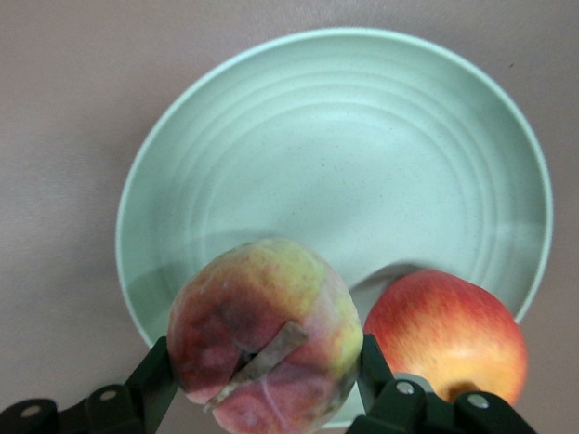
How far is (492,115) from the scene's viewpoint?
0.19 metres

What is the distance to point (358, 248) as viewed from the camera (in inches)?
8.46

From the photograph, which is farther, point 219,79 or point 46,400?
point 219,79

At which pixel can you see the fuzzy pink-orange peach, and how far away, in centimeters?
[261,346], 11.9 centimeters

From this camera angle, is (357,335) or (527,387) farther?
(527,387)

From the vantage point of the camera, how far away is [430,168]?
7.89 inches

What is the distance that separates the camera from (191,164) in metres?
0.19

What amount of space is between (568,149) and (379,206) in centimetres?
11.3

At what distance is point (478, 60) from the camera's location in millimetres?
186

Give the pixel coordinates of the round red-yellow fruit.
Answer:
(447, 332)

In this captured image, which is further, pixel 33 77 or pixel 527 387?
pixel 527 387

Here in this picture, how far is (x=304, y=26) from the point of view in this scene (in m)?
0.18

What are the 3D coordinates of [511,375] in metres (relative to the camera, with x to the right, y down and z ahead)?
(0.099, 0.071, 0.158)

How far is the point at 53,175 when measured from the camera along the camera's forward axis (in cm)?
19.4

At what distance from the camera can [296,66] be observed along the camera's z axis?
0.18 metres

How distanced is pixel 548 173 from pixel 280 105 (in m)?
0.16

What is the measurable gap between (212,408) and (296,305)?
0.05 meters

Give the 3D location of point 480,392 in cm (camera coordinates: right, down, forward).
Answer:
(5.6, 5.1, 10.3)

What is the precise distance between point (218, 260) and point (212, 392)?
46 millimetres
